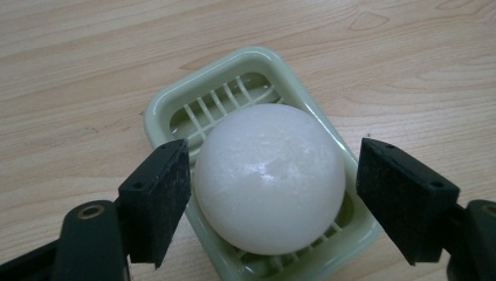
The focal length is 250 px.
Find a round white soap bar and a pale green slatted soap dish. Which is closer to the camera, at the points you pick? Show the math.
Round white soap bar: pixel (269, 168), depth ≈ 10.1 cm
Pale green slatted soap dish: pixel (248, 79), depth ≈ 14.9 cm
Depths: 10.1 < 14.9
Closer: round white soap bar
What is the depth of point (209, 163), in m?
0.10
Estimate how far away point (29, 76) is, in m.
0.18
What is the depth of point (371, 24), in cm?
18.5
